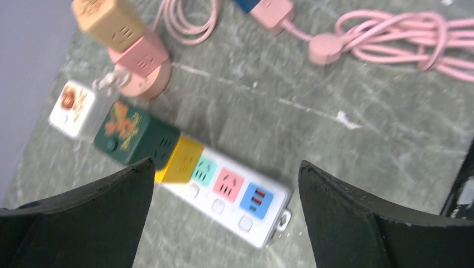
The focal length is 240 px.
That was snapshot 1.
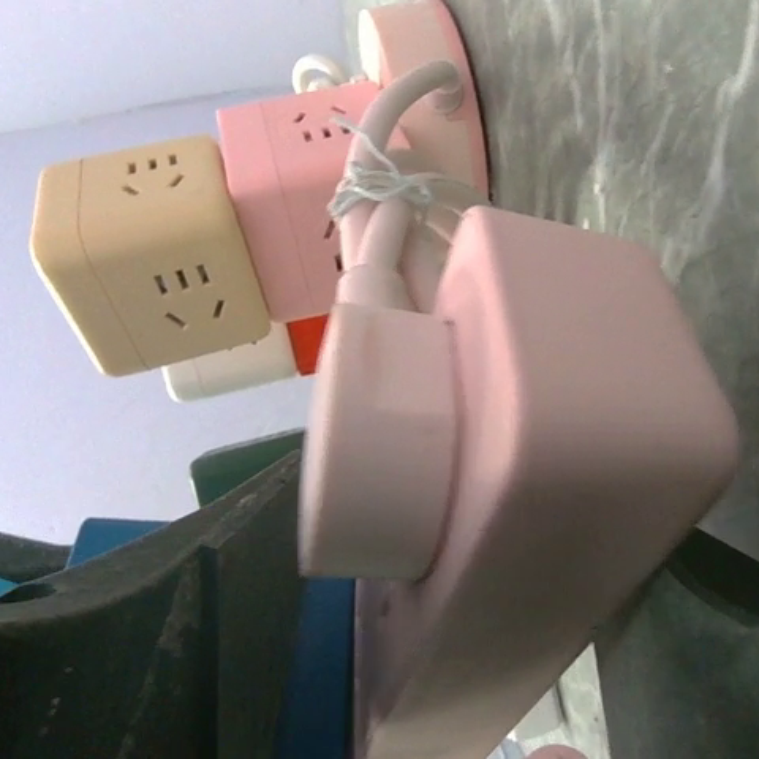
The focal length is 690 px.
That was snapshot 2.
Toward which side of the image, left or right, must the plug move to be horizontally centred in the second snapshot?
right
